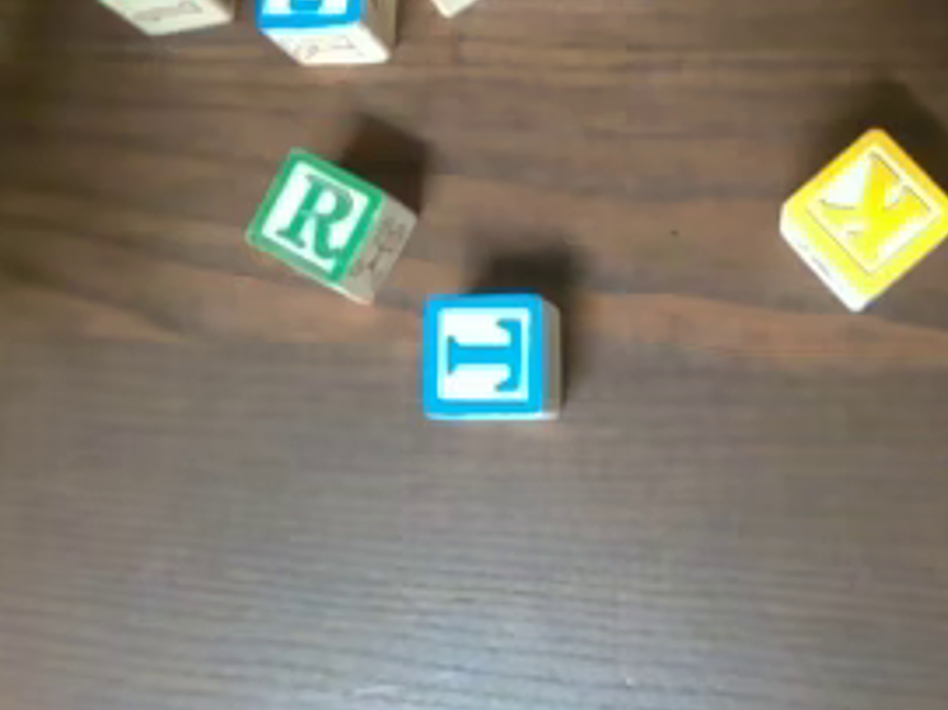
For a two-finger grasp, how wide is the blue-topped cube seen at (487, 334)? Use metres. 0.033
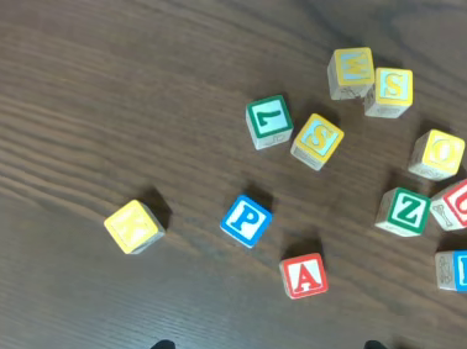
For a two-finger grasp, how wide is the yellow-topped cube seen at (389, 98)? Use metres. 0.035
